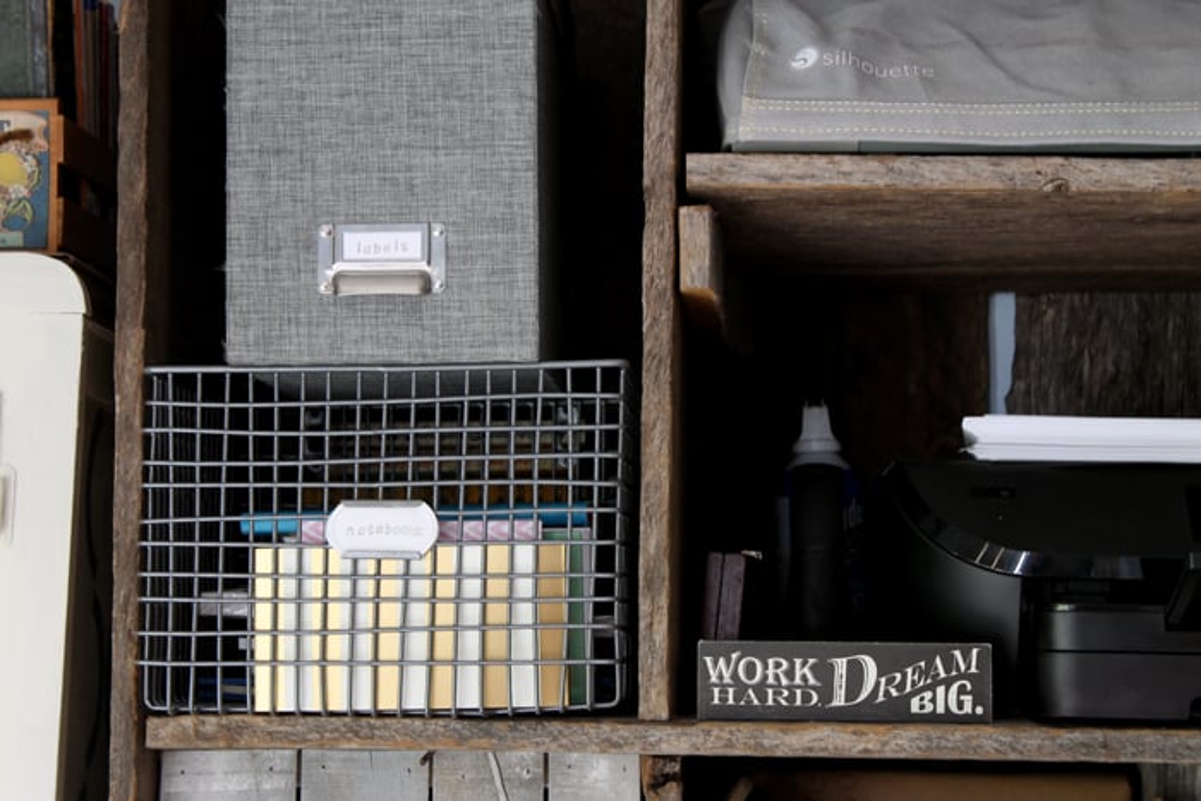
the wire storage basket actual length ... 1.1 feet
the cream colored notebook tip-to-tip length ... 0.7 feet
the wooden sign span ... 0.6 feet
